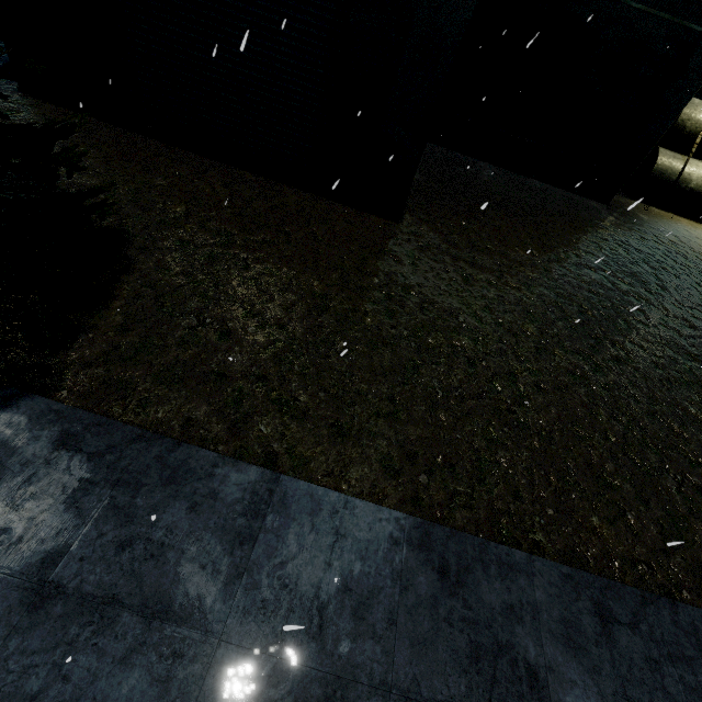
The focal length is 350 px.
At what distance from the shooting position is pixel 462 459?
4.11 meters

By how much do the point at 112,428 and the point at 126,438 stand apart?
0.17 m

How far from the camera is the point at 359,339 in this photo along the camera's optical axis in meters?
5.07

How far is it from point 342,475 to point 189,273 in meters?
3.64

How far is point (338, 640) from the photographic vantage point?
259 cm

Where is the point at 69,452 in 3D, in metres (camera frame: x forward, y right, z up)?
(2.99, -2.40, -0.86)

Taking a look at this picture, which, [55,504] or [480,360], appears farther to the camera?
[480,360]

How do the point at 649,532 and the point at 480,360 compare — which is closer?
the point at 649,532

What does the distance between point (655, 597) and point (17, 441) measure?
600 centimetres

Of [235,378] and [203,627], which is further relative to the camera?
[235,378]

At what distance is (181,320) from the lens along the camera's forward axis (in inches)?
176

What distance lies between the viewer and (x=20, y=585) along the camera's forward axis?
2.37 metres

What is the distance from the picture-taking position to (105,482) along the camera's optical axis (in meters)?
2.91

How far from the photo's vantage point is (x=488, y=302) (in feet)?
21.9

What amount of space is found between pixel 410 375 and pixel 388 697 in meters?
3.21

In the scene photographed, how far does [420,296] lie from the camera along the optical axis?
622cm

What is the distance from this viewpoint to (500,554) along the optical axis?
3.32 m

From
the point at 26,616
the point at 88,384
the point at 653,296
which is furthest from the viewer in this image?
the point at 653,296

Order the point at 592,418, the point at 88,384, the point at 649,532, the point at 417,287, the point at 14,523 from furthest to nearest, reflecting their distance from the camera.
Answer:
1. the point at 417,287
2. the point at 592,418
3. the point at 649,532
4. the point at 88,384
5. the point at 14,523

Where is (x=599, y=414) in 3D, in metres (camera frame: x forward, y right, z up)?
(5.27, 3.73, -0.95)

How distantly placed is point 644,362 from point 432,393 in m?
4.81

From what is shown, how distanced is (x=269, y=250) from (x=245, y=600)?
16.4ft

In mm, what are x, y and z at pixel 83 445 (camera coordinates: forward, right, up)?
(3057, -2326, -826)
